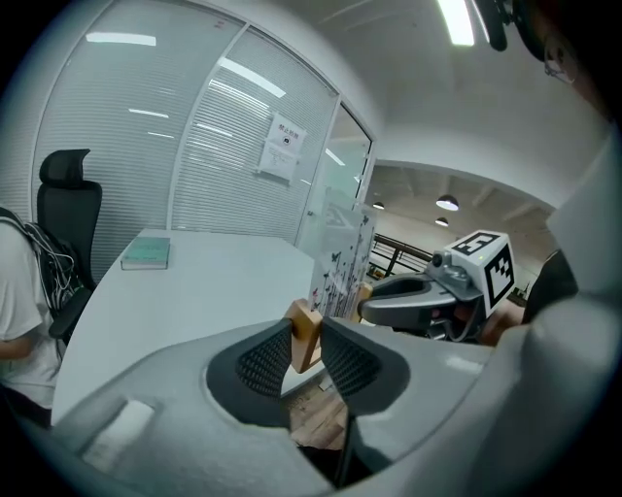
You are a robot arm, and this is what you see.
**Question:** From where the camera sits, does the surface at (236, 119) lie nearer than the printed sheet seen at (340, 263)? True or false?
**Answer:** False.

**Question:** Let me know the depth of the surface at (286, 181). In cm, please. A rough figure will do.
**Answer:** Its depth is about 119 centimetres.

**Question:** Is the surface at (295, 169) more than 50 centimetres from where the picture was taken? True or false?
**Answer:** True.

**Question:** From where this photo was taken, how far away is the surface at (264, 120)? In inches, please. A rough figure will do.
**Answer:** 34 inches or so.

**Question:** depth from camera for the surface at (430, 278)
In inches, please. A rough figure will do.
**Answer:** I'd say 6 inches.

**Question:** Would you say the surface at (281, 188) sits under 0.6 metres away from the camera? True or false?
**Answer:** False.

